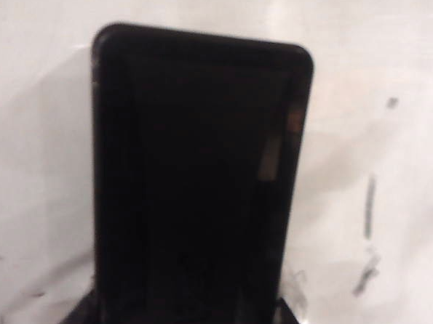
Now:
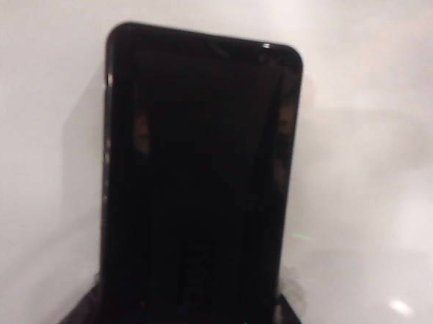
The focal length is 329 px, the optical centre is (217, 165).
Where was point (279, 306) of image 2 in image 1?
on the gripper
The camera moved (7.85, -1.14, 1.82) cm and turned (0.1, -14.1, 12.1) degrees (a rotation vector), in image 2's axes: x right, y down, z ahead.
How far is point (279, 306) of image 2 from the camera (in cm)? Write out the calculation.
Same point in image 1: it moves with the camera, so can't triangulate
Estimated depth ≈ 9.0 cm
